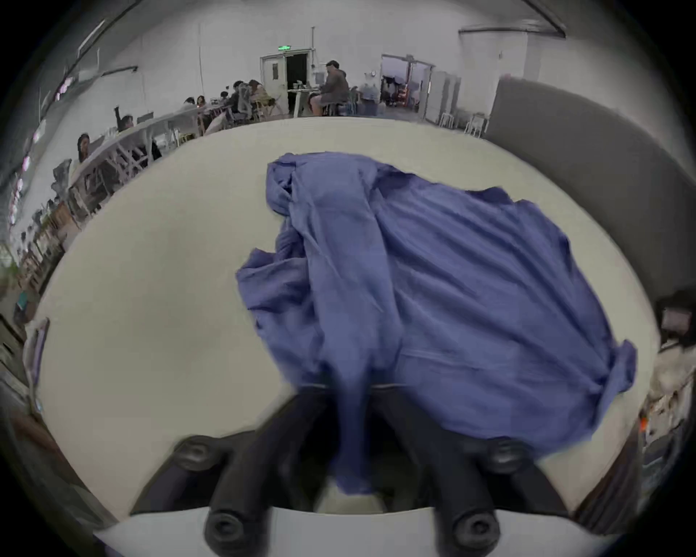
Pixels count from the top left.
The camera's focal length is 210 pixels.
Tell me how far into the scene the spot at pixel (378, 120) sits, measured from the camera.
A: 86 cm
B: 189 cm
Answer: A
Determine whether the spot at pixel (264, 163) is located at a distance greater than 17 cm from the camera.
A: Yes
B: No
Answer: A
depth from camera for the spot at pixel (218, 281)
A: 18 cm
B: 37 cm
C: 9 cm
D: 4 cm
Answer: A
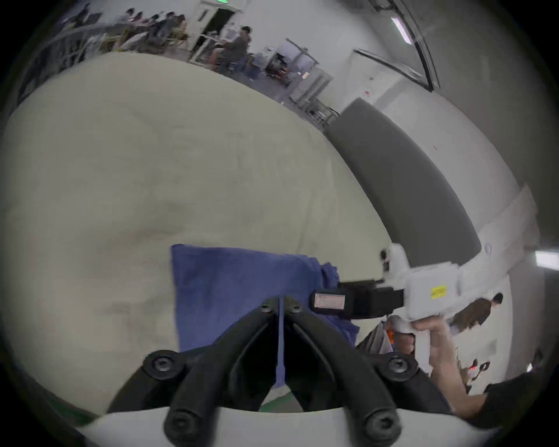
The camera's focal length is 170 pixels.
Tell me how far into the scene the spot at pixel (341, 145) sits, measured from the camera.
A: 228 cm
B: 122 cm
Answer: B
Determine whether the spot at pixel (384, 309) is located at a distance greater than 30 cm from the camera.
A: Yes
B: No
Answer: B
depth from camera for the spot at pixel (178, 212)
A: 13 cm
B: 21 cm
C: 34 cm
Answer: B
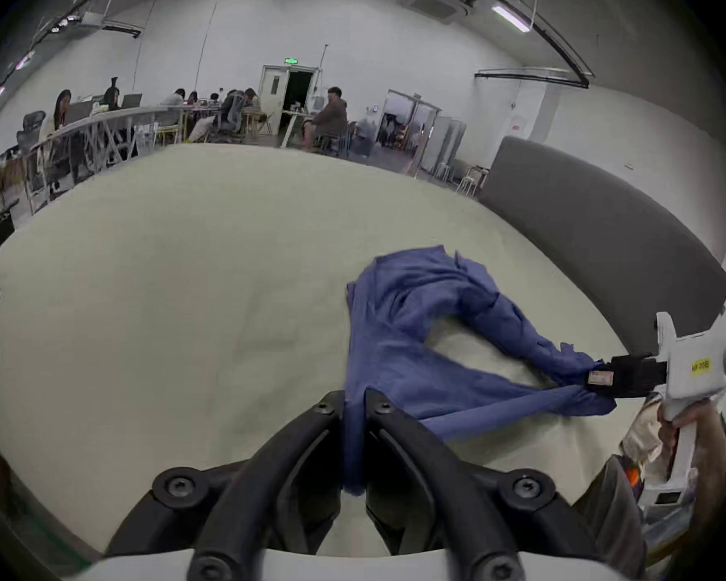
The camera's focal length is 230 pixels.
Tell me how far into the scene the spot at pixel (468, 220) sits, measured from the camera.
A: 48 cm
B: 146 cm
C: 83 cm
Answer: C
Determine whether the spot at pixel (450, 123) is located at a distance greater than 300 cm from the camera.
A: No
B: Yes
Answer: B
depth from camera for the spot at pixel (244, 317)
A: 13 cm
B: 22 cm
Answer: B
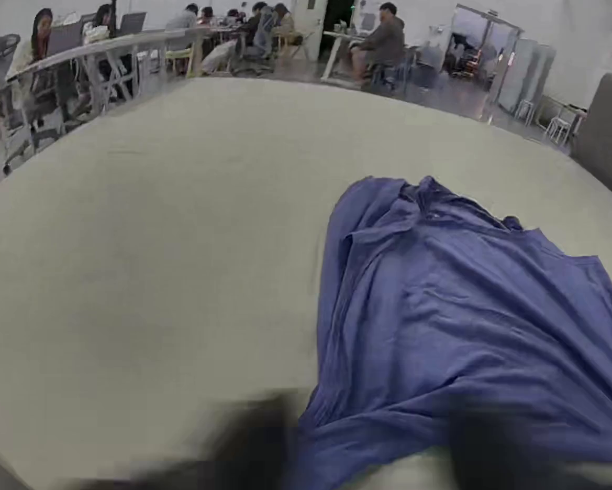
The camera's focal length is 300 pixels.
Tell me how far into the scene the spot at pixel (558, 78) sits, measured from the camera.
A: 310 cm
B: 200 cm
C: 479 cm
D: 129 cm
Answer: C
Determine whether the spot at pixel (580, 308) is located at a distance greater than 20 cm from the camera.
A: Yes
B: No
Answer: A
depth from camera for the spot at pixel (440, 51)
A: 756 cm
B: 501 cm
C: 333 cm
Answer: B
